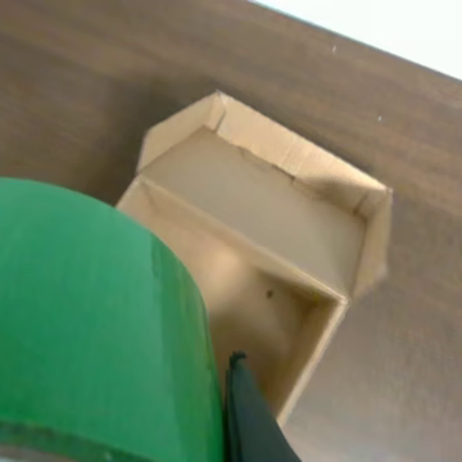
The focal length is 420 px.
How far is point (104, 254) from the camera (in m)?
0.075
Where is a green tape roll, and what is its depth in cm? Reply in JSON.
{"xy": [5, 335], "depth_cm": 5.5}
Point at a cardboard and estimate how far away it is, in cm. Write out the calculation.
Pixel: (270, 216)
Opposite edges: (137, 171), (345, 313)
Apparent size = sqrt((345 - 137)**2 + (313 - 171)**2) = 252 px
Actual size ~ 19.7 cm
Depth = focal length * actual size / apparent size = 420 * 19.7 / 252 = 32.8 cm
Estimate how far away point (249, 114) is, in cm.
41.7
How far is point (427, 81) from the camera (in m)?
0.456
